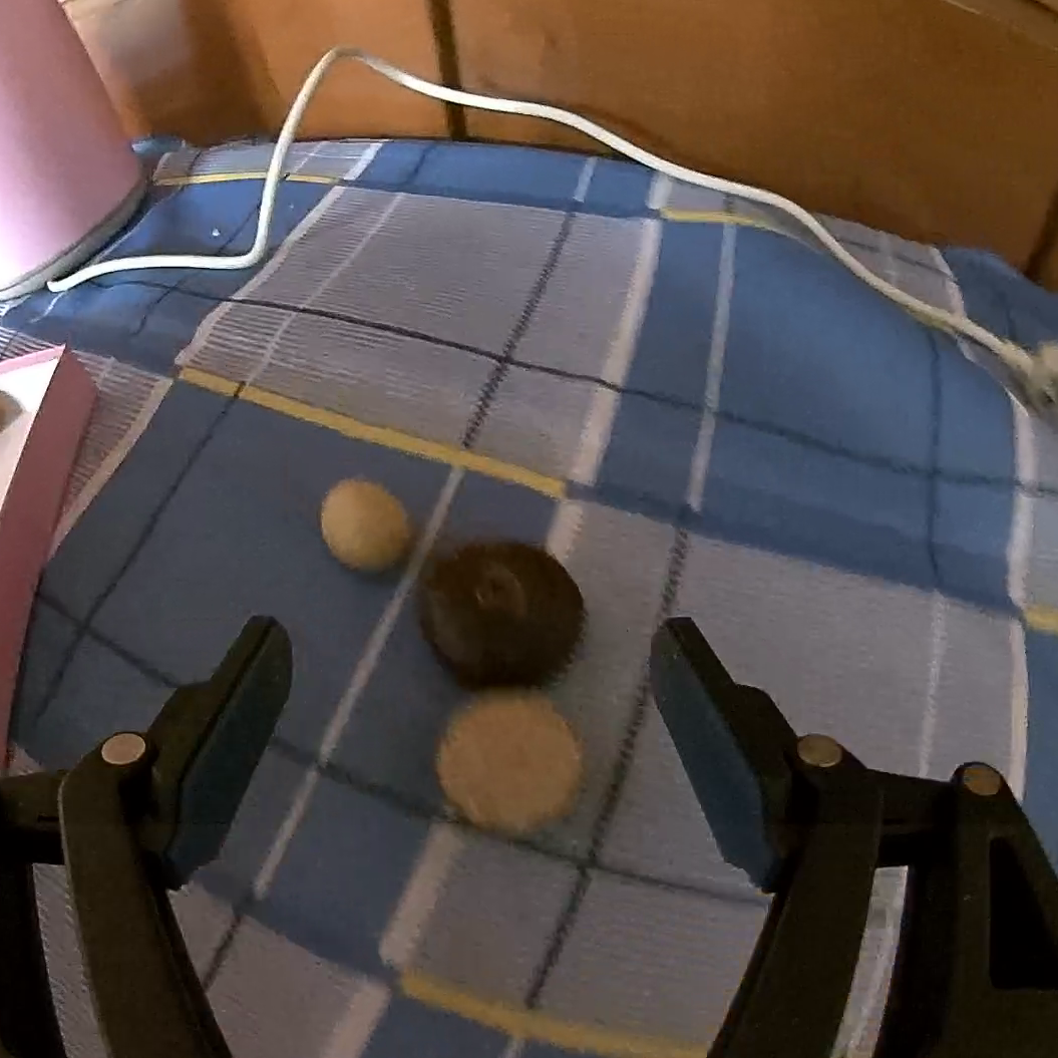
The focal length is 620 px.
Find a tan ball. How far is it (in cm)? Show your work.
Pixel: (362, 519)
Endpoints: (366, 479), (366, 572)
Size in pixels = 572 - 479 = 93 px
Physical size ≈ 2.8 cm
Depth = focal length × physical size / size in pixels = 620 × 2.8 / 93 = 18.7 cm
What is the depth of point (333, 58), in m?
0.243
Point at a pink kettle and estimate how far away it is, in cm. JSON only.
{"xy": [22, 166], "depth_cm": 26.0}
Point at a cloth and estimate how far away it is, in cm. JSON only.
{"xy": [596, 361], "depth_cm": 23.2}
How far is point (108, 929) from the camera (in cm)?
4.1
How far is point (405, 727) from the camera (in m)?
0.158
